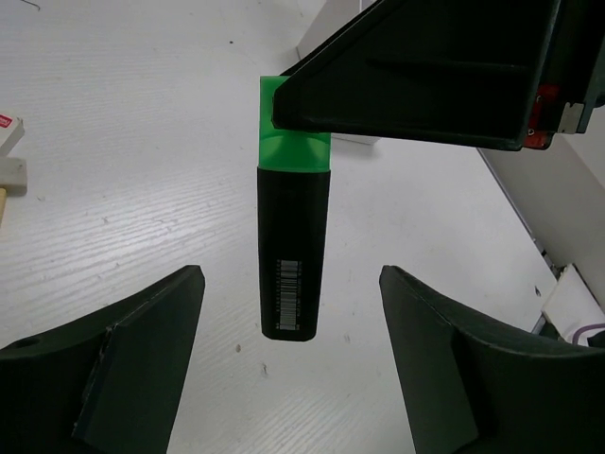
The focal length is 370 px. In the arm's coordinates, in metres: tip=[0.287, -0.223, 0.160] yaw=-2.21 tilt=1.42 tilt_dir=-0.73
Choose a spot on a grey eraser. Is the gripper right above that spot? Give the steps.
Grey eraser: pixel (13, 169)
Where the gripper would land: (290, 272)
Gap right in the image: about -0.130 m
Gap up in the image: about 0.091 m
Image right, in the arm's axes = (cos(yaw), sin(yaw)) = (cos(-2.21), sin(-2.21)) = (-0.597, -0.803)
Image up, in the arm's axes = (-sin(yaw), cos(yaw)) = (0.803, -0.597)
Move = gap right * image right + gap up * image up = -0.130 * (-0.597, -0.803) + 0.091 * (0.803, -0.597) = (0.151, 0.050) m
Target = tip + move = (0.287, -0.223) + (0.151, 0.050) = (0.438, -0.173) m
Distance to move = sqrt(0.151^2 + 0.050^2) = 0.159 m
Lined up (within 0.02 m)? 0.159 >= 0.02, so no
